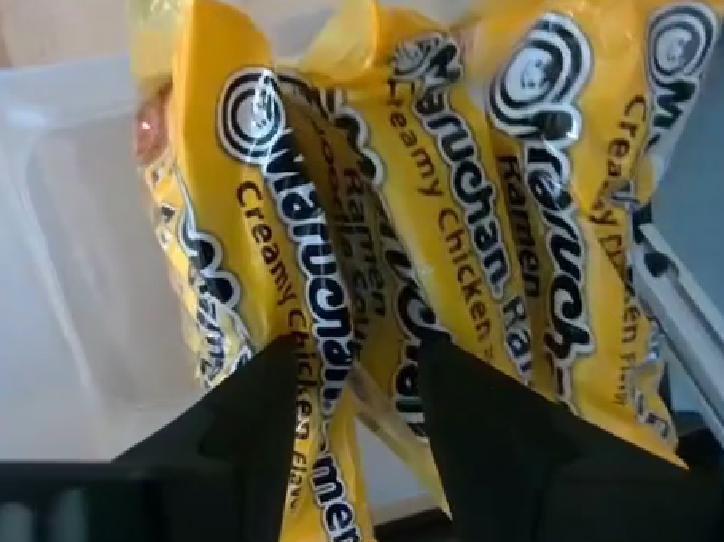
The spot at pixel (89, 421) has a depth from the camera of 21.1 centimeters.
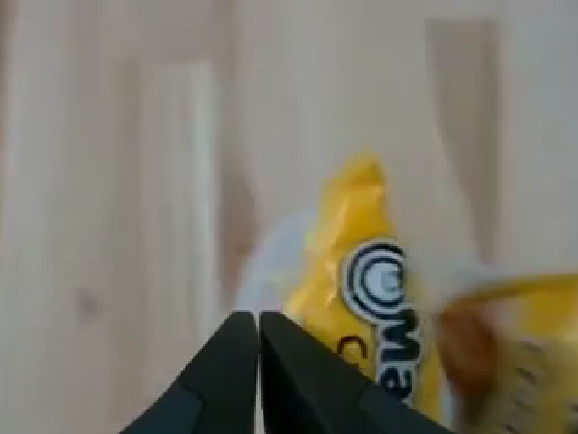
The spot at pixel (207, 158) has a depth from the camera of 22.3 centimeters.
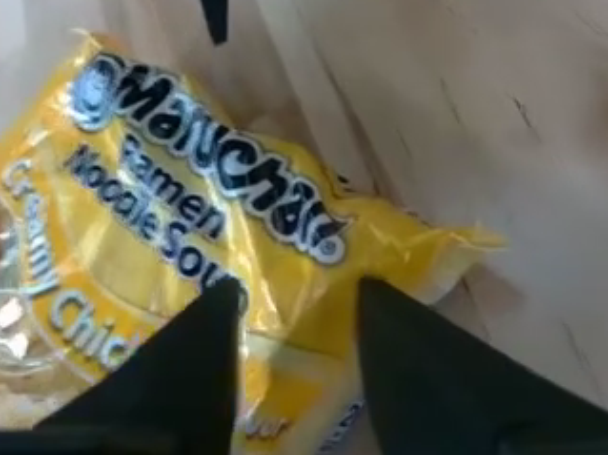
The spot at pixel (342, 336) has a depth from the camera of 11.4 centimeters.
